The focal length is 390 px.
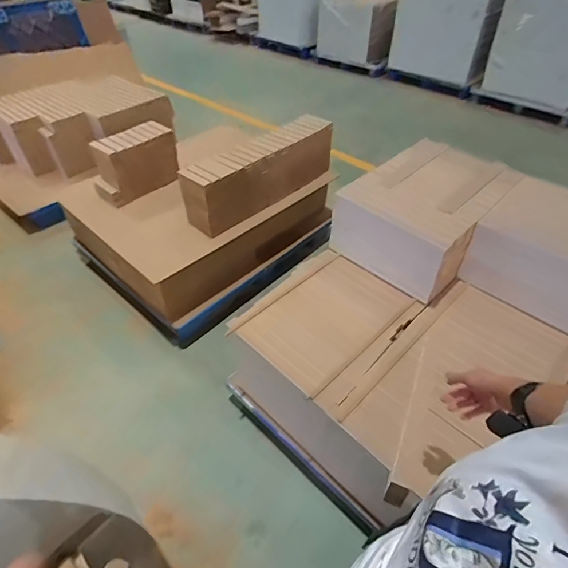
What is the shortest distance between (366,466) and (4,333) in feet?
5.266

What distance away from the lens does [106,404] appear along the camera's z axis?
1.343 meters

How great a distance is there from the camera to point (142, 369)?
1.472 m

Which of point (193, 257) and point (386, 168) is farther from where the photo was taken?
point (193, 257)

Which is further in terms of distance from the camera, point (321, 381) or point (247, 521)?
point (247, 521)

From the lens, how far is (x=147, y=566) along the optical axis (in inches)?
45.31

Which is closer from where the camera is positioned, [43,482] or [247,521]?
[43,482]

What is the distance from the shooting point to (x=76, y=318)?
1810 mm

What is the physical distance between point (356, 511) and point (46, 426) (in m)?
1.026

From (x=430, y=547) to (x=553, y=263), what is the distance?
3.518ft

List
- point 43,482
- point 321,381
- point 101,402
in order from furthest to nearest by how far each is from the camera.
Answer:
point 101,402
point 321,381
point 43,482

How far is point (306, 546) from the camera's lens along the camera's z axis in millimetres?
1250

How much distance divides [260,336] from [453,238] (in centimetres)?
65.7

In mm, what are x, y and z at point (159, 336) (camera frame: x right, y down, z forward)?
(-561, 239, 1753)

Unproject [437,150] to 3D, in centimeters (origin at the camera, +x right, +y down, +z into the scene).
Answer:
(56.9, -49.3, 143.9)

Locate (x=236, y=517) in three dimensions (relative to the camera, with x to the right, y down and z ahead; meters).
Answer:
(-0.160, 0.779, 1.299)

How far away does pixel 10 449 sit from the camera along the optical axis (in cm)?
67.8

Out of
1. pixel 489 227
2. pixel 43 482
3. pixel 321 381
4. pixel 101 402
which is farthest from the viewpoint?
pixel 101 402

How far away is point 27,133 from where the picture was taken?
2.315m

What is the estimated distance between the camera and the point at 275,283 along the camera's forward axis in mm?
2072

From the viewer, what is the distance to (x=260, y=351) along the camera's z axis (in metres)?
1.172

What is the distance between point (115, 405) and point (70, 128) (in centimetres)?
185.9

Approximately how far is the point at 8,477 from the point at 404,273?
1.125 m
